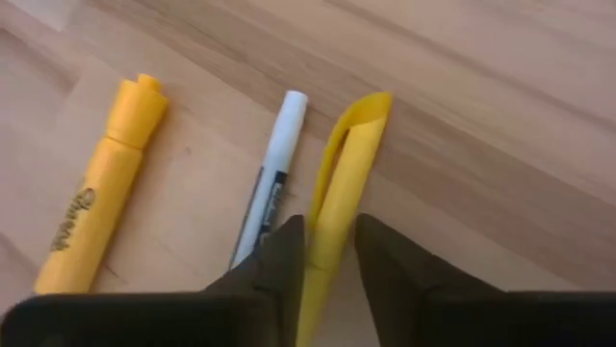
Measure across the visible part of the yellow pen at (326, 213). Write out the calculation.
Actual size ≈ 1.4 cm
Endpoints: (309, 208), (352, 222)
Size in the image = √((352 − 309)² + (222 − 208)²) = 45 px
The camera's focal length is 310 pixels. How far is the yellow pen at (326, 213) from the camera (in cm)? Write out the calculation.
Distance = focal length × actual size / size in the image = 310 × 1.4 / 45 = 9.6 cm
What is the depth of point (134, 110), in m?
0.112
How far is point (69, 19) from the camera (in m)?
0.133
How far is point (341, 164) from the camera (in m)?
0.101
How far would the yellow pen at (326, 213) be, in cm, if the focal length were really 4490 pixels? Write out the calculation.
Distance = focal length × actual size / size in the image = 4490 × 1.4 / 45 = 139.7 cm
